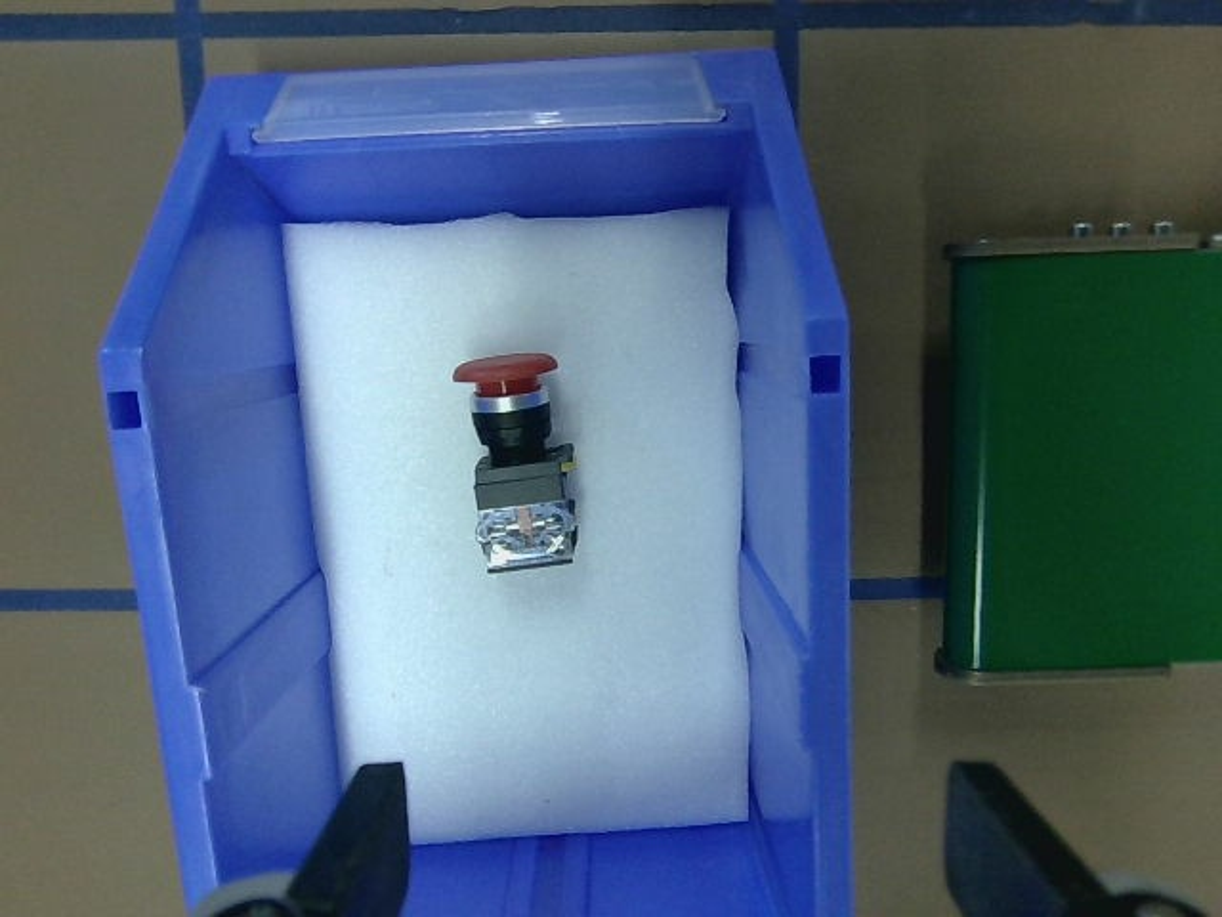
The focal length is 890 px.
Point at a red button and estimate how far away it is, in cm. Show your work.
Position in the image: (510, 373)
Endpoints: (455, 380), (552, 370)
Size in the image = √((552 − 455)² + (380 − 370)²) = 98 px
Real size ≈ 3.4 cm
Depth = focal length × real size ÷ size in the image = 890 × 3.4 ÷ 98 = 30.9 cm
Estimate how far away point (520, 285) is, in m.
0.340
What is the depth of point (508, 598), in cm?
36.1
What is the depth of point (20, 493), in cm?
38.2
